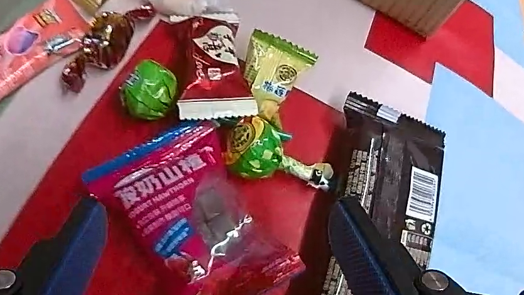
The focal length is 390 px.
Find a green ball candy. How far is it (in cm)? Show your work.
Pixel: (147, 92)
Edge pixels: (132, 115), (167, 69)
Size in pixels = √((167 − 132)² + (115 − 69)²) = 58 px
Actual size ≈ 2.4 cm
Distance = focal length × actual size / size in pixels = 390 × 2.4 / 58 = 16.1 cm
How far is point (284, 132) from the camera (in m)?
0.175
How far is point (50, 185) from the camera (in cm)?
15.4
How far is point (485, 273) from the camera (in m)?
0.154
